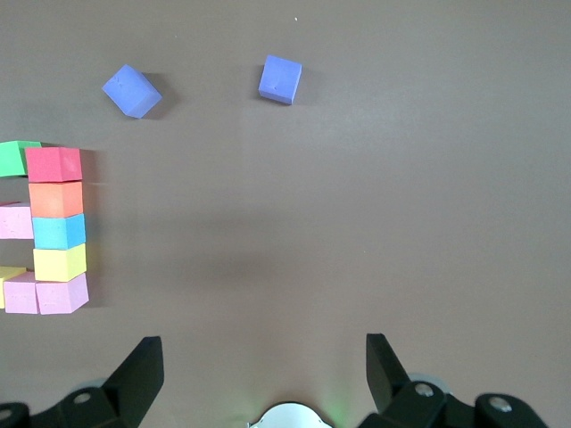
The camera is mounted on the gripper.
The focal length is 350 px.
Which is the more faraway one, the point at (106,324) or the point at (235,39)? Reply in plain English.

It's the point at (106,324).

What is the depth value of the point at (359,398), in centimeters? Round it. Reply in plain English.

It's about 74 cm away.

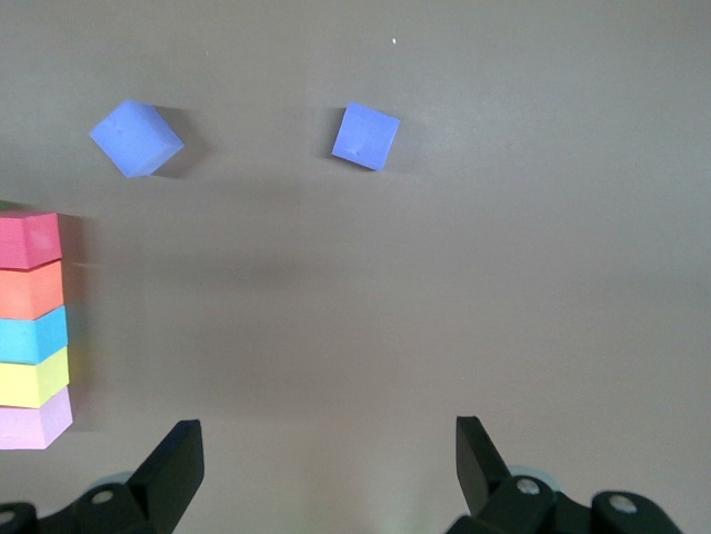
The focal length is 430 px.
Which is the more faraway one, the point at (677,428) or the point at (296,146)? Reply in plain English.

It's the point at (677,428).

What is the depth value of the point at (637,112), in centimeters? Round it. Reply in plain English.

It's about 53 cm away.

